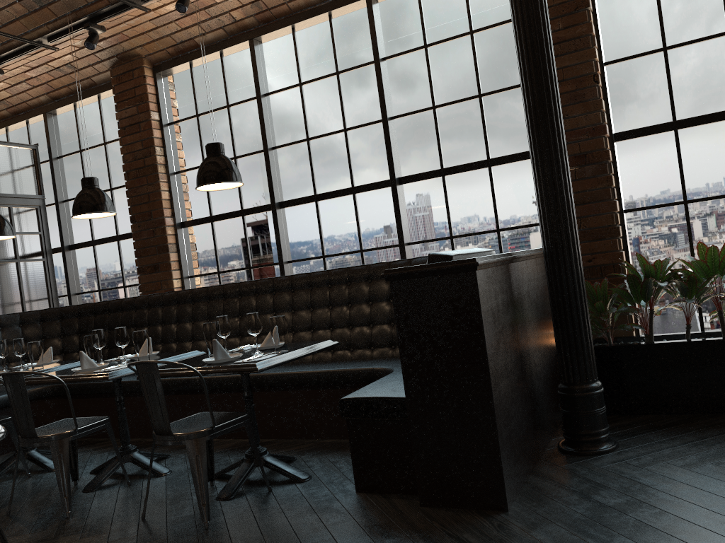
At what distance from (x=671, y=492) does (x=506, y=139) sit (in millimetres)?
2917

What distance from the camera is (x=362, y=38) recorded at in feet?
17.7

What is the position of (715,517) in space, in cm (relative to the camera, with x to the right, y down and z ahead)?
(141, 98, 250)

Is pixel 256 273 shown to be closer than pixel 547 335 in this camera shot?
No

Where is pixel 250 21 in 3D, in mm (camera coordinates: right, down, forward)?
(-1026, -2289, 5742)

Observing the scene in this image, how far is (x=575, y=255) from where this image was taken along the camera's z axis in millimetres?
3476

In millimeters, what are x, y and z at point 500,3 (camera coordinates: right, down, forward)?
(1063, -2074, 4848)

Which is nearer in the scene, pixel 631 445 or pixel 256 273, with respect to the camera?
pixel 631 445

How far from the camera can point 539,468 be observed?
3321mm

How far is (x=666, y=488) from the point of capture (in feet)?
9.34

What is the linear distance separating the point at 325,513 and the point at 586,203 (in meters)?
2.80

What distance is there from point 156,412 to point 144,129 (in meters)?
3.94

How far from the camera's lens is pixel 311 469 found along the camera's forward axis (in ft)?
12.6

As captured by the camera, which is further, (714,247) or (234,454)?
(234,454)

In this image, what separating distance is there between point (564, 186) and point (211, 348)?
2337mm

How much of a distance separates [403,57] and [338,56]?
0.63 metres

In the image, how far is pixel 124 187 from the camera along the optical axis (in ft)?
22.1

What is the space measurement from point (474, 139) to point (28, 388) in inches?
177

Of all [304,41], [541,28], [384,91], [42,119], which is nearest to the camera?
[541,28]

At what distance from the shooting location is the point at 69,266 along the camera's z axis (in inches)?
282

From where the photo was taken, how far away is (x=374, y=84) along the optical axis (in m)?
5.37

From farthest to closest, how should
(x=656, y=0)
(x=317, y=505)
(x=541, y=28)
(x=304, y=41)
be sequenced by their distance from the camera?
1. (x=304, y=41)
2. (x=656, y=0)
3. (x=541, y=28)
4. (x=317, y=505)

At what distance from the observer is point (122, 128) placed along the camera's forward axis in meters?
6.47
